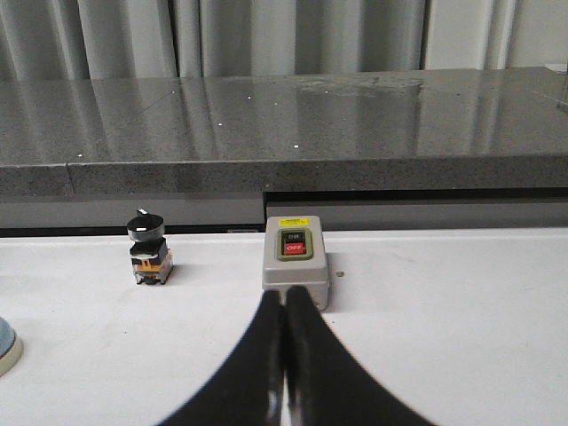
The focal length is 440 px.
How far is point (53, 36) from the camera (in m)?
1.07
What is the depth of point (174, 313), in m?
0.40
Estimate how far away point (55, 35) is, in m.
1.06
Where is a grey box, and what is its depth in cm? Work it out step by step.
Location: (296, 264)
Edges: (263, 263), (327, 263)
Apparent size = 327 - 263 = 64 px
True size ≈ 5.7 cm
Distance from the camera = focal length · true size / apparent size = 440 · 5.7 / 64 = 39.2 cm
